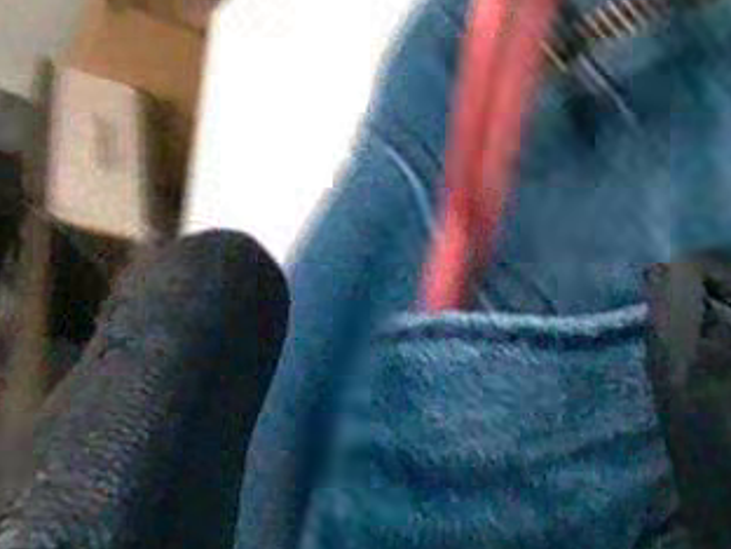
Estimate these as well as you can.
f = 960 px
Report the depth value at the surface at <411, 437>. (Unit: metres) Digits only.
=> 0.118
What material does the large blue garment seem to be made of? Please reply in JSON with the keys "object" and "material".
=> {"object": "blue garment", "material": "denim"}
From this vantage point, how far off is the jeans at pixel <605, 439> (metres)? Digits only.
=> 0.110
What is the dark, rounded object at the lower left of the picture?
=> It appears to be a finger of the gripper.
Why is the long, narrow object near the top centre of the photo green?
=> It is red, not green.
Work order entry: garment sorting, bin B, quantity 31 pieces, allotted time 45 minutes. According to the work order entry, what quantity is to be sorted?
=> The quantity to be sorted is 31 pieces.
